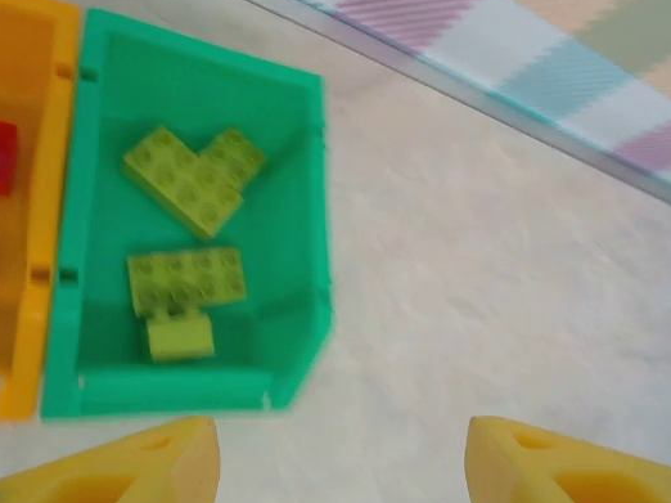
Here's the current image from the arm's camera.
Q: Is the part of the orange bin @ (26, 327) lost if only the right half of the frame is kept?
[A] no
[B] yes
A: B
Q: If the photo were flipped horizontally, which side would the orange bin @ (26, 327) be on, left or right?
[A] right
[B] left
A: A
